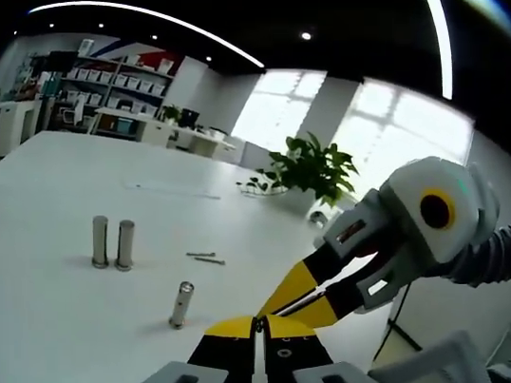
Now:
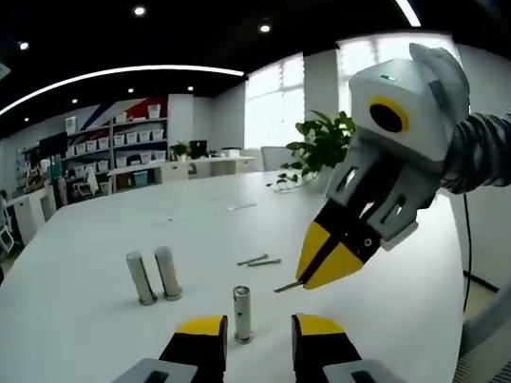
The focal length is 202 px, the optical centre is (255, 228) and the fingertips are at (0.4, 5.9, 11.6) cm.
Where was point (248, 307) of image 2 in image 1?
[188, 300]
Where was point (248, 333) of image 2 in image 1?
[181, 320]
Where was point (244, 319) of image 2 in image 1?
[183, 309]
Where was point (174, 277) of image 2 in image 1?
[129, 250]
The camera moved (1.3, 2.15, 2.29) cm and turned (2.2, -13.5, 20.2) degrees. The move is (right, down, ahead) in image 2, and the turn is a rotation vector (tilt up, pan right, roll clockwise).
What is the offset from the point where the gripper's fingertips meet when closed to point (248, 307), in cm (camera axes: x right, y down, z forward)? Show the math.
Same point in image 1: (188, 300)
Lens distortion: too large to triangulate
Estimated depth ~ 15.4 cm
Right of the camera ~ -0.6 cm
Down from the camera ~ 6.4 cm
From the fingertips = (right, down, depth) - fingertips = (-0.6, 6.4, 15.4) - (0.4, 5.9, 11.6) = (-1.0, 0.5, 3.8) cm
Between the fingers? no
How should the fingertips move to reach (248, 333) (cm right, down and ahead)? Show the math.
Same point in image 1: (181, 320)
Lens distortion: too large to triangulate
Estimated depth ~ 16.8 cm
Right of the camera ~ -0.7 cm
Down from the camera ~ 9.7 cm
From the fingertips = (right, down, depth) - fingertips = (-0.7, 9.7, 16.8) - (0.4, 5.9, 11.6) = (-1.1, 3.8, 5.2) cm
Between the fingers? no
